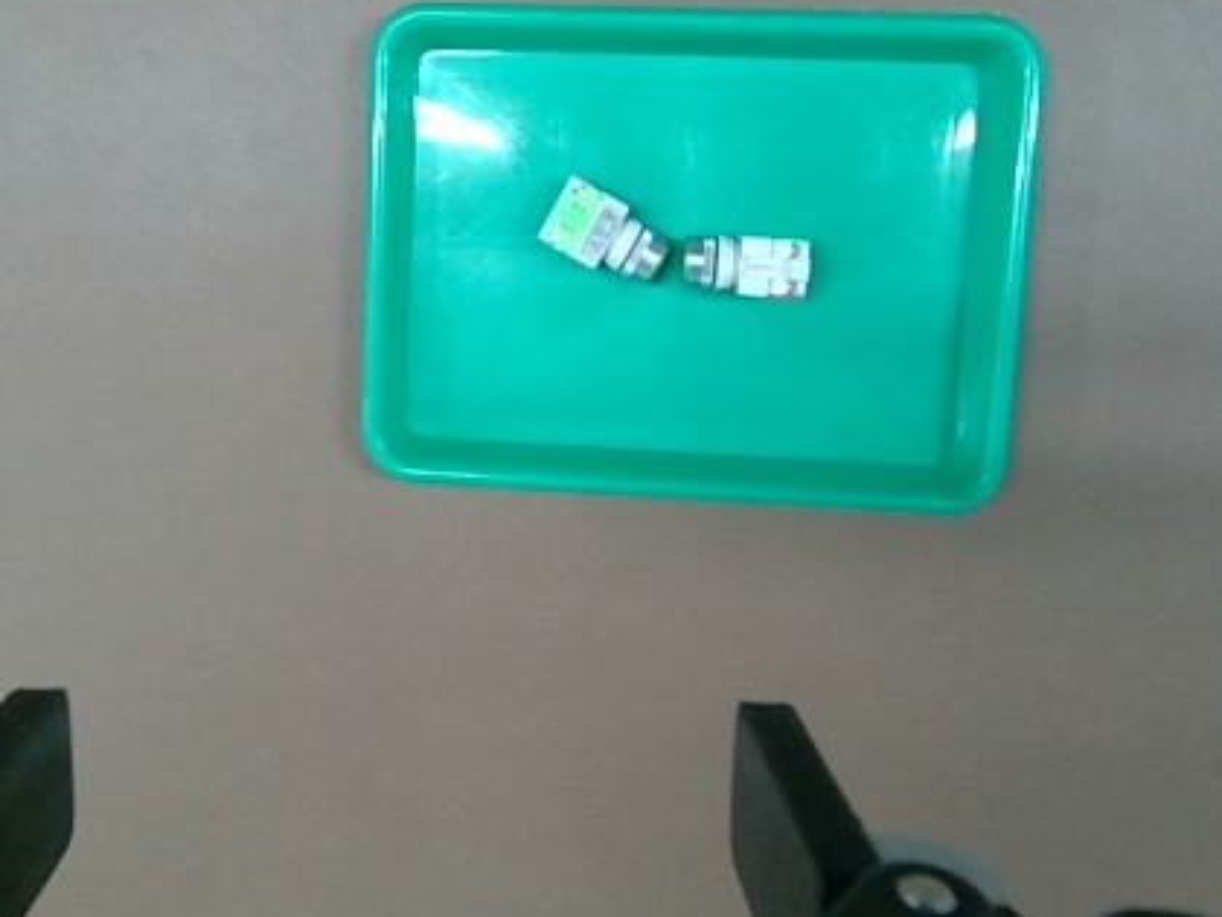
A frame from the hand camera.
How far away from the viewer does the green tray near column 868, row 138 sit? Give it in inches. 23.1 inches.
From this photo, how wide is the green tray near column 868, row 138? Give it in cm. roughly 33.5 centimeters
